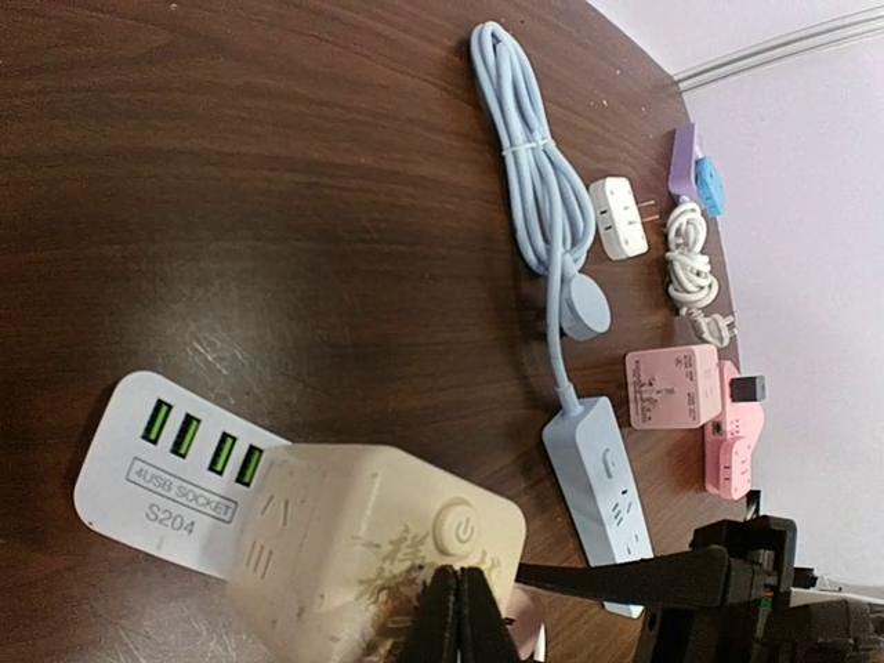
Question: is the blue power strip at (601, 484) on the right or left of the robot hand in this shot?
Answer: right

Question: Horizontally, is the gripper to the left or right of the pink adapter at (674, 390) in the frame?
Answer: left

